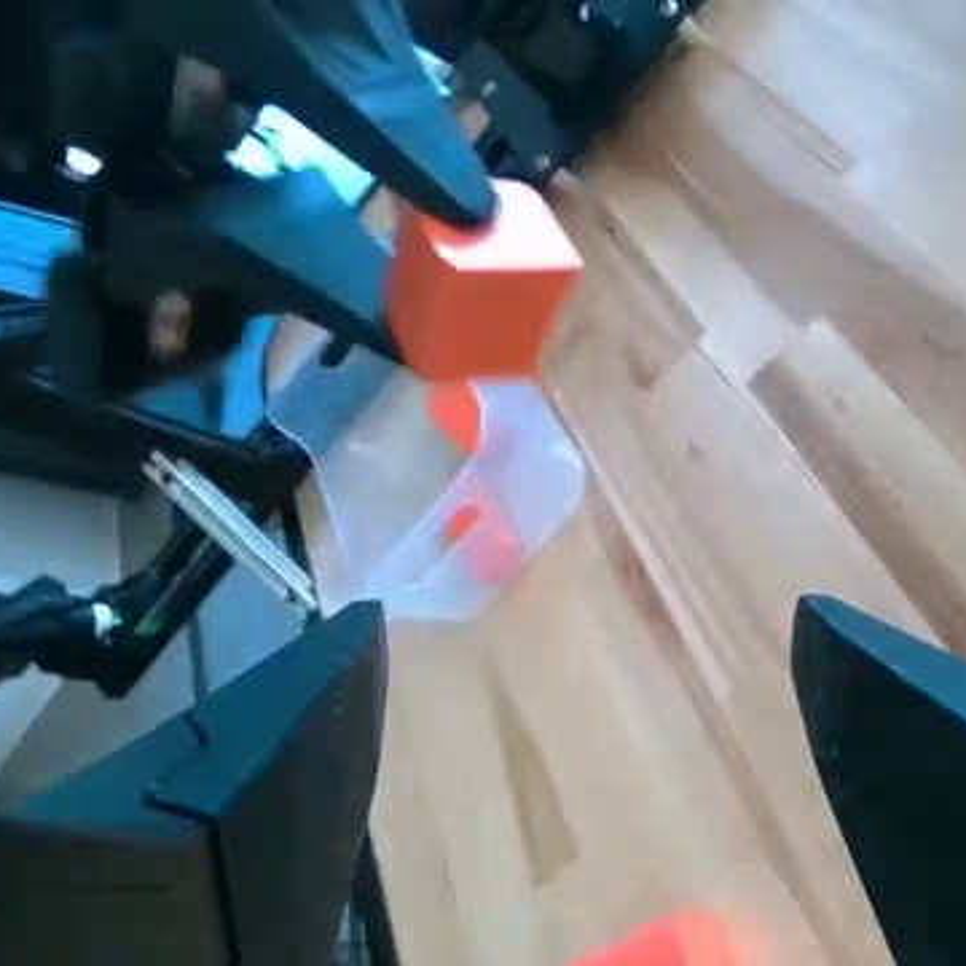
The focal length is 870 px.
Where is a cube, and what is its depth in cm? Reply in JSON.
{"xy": [478, 285], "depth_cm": 17.3}
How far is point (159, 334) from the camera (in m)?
0.240
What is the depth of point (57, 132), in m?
0.191
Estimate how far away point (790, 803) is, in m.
0.330
